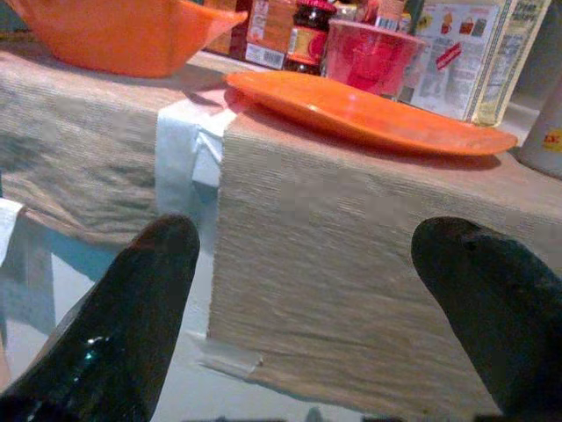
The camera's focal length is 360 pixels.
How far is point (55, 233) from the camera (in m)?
0.27
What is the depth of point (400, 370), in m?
0.25
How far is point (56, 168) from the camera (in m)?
0.21
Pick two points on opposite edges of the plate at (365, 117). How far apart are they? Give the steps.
Actual size ≈ 17.2 cm
Edge pixels: (227, 76), (487, 154)
Apparent size = sqrt((487 - 227)^2 + (154 - 76)^2) = 271 px
